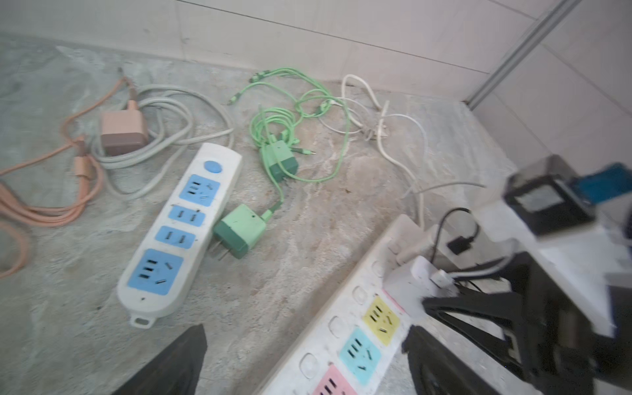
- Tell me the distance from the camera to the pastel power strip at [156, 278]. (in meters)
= 0.192
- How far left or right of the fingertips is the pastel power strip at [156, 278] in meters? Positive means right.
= -0.130
